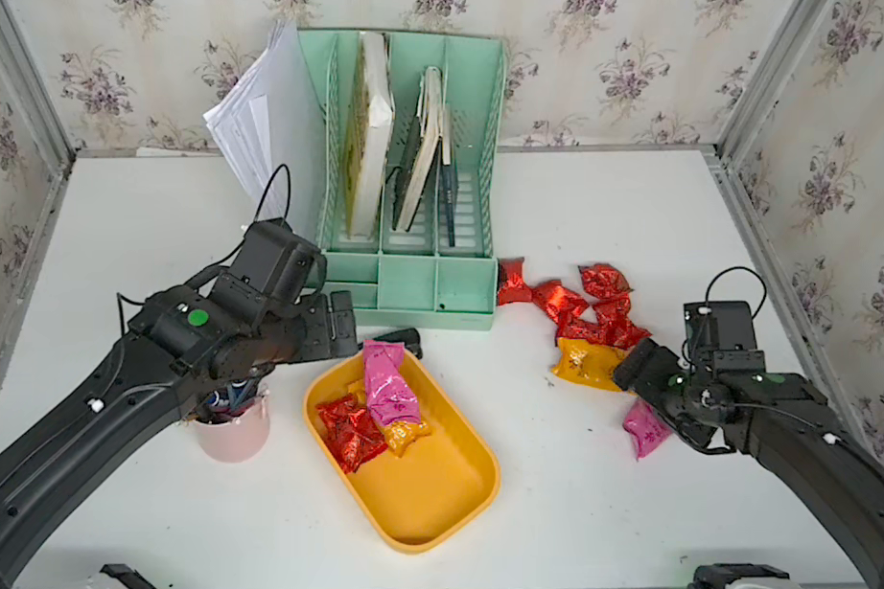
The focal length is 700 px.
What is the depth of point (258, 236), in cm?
58.7
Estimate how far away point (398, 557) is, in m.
0.80
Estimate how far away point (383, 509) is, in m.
0.85
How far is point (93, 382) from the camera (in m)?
0.49
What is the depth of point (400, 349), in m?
0.90
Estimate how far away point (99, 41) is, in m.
1.10
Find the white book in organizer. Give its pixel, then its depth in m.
(373, 105), 0.909 m
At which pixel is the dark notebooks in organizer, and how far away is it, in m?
(427, 147), 0.978 m
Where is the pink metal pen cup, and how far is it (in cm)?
(233, 436), 88.3 cm
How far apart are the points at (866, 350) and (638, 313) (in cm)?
30.0
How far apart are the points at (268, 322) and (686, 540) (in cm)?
58.2
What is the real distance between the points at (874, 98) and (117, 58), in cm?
111.8
